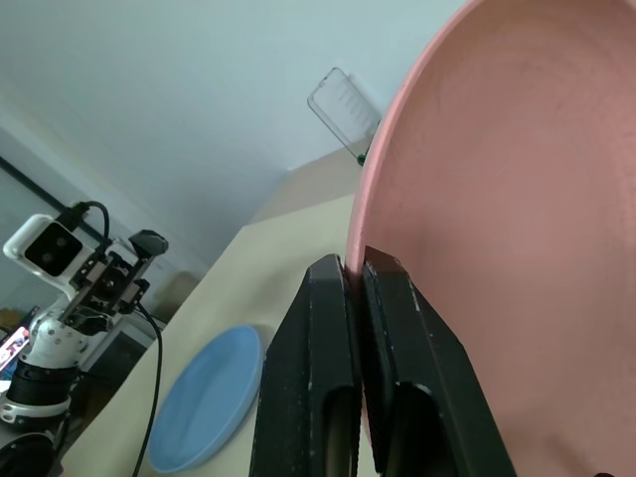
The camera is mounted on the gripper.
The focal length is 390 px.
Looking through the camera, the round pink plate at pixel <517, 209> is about 14 cm away.
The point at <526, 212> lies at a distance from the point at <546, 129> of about 3 cm.
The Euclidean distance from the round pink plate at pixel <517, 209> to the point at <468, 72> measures 5 cm.
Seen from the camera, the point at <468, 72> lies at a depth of 12 cm.
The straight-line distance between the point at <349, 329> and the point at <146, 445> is 58 cm.
